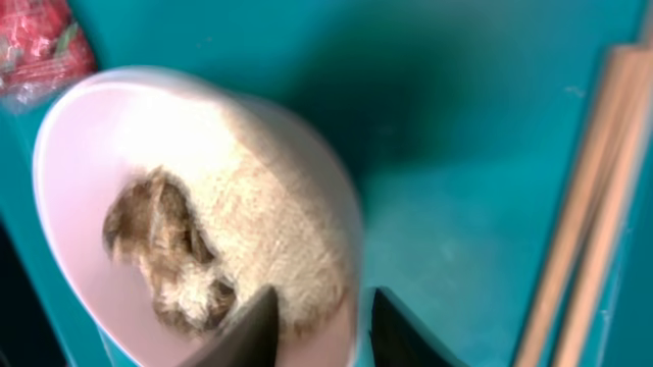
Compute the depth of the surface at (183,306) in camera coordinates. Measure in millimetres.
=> 133
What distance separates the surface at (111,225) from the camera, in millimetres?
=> 126
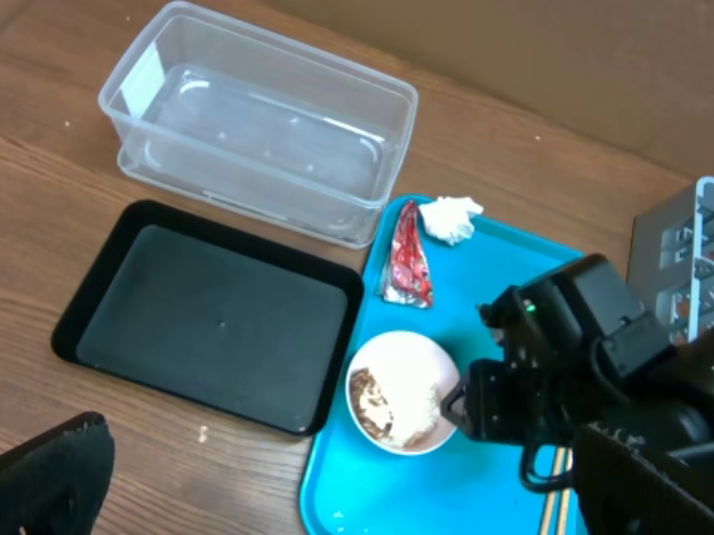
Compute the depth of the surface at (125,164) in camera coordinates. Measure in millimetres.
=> 560
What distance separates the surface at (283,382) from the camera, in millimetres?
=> 501
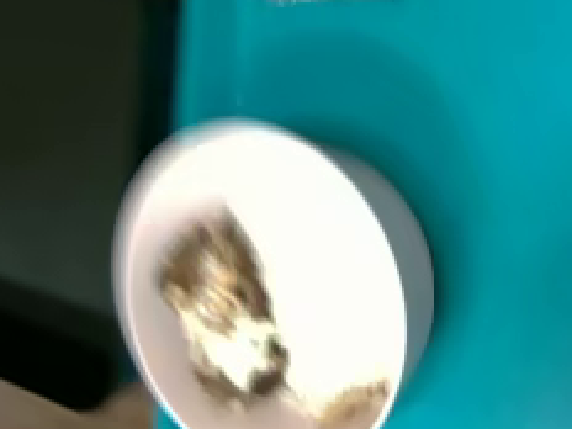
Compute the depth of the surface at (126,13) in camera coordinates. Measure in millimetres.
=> 361
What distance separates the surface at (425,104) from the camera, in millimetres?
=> 285
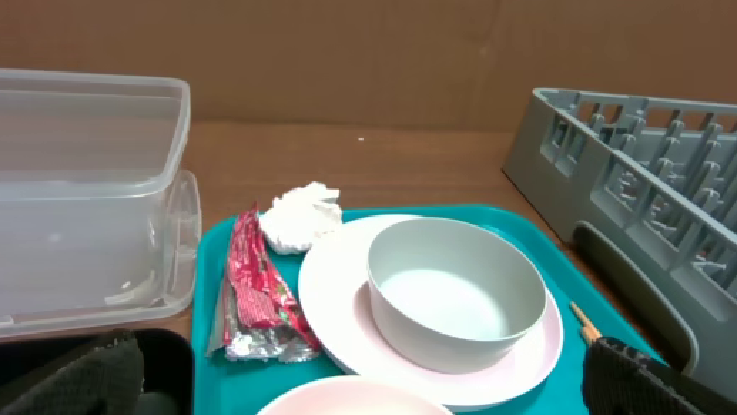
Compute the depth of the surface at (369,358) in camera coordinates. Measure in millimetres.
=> 288
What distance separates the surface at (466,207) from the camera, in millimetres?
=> 451
